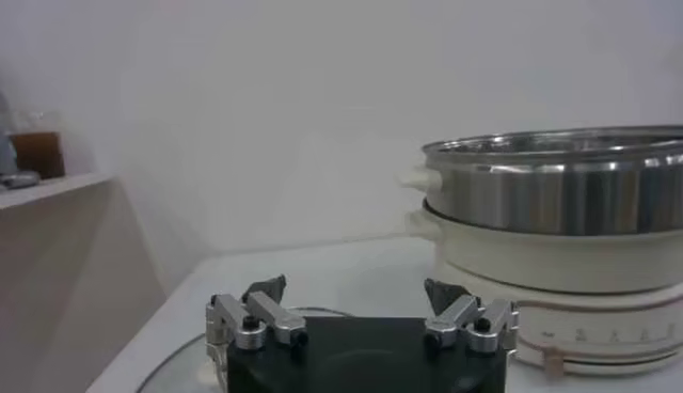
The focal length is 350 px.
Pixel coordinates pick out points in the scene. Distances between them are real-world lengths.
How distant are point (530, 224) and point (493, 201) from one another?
39mm

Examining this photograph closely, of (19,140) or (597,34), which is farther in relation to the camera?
(597,34)

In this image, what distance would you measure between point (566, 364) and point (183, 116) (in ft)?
2.415

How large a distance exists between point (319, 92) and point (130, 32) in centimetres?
37.8

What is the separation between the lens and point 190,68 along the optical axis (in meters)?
0.688

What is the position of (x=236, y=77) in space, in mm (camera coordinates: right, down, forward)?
(-212, -239, 694)

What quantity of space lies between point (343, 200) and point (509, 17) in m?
0.491

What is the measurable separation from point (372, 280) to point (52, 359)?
0.805 metres

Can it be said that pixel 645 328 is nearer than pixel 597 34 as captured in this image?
Yes

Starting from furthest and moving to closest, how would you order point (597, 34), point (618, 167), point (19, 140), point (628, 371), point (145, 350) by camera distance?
1. point (597, 34)
2. point (19, 140)
3. point (145, 350)
4. point (628, 371)
5. point (618, 167)

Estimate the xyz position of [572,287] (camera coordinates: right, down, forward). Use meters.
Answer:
(0.211, 0.083, 0.321)

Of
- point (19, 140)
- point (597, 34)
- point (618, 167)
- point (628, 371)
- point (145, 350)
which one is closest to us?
point (618, 167)

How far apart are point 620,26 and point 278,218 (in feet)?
2.637

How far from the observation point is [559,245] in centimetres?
31.9

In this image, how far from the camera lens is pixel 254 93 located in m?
0.702

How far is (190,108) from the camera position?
70.7 cm

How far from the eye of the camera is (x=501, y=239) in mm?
345

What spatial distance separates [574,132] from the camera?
49.5cm

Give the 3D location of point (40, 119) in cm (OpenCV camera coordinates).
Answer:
(-57.4, -14.9, 65.8)

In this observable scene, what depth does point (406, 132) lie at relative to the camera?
0.729 metres

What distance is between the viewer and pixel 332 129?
72.3 cm

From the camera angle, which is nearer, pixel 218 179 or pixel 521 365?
pixel 521 365

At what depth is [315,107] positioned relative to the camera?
0.711 meters
